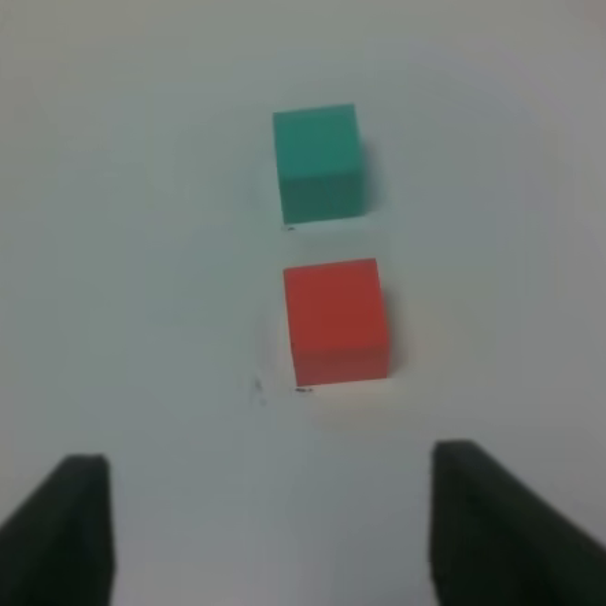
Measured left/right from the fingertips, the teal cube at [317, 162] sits 4cm right.
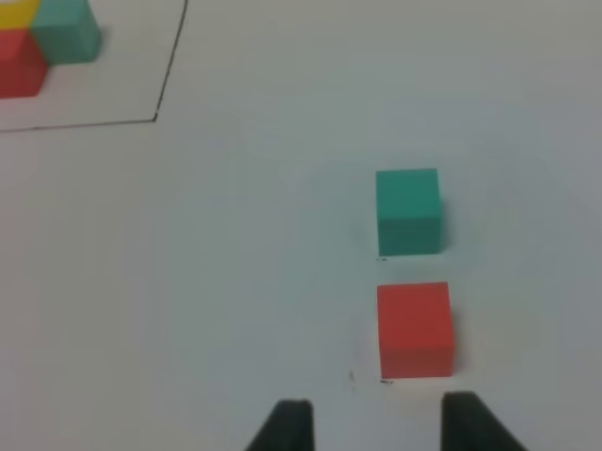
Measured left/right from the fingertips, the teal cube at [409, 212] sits 4cm right.
